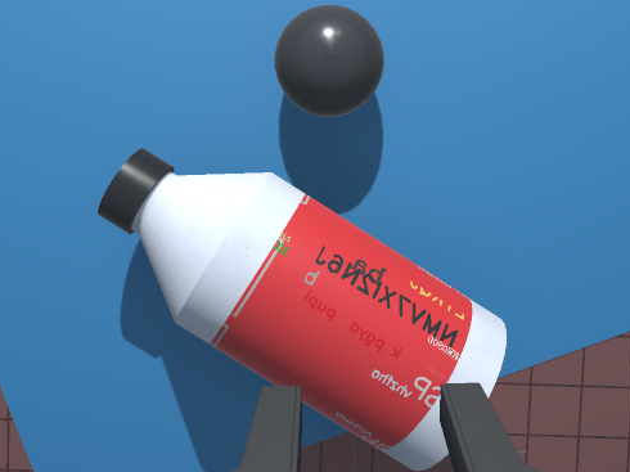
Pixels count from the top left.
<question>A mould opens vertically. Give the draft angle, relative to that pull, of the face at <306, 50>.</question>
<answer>65 degrees</answer>
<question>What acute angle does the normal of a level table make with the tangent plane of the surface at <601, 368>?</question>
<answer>90 degrees</answer>
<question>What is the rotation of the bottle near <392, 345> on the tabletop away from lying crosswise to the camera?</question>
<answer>33 degrees</answer>
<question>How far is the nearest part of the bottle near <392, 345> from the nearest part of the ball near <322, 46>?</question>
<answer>1.1 inches</answer>
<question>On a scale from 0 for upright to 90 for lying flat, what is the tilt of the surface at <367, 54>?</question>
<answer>50 degrees</answer>
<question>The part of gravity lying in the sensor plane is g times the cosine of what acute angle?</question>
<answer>85 degrees</answer>
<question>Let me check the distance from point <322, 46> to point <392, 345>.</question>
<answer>4.2 inches</answer>
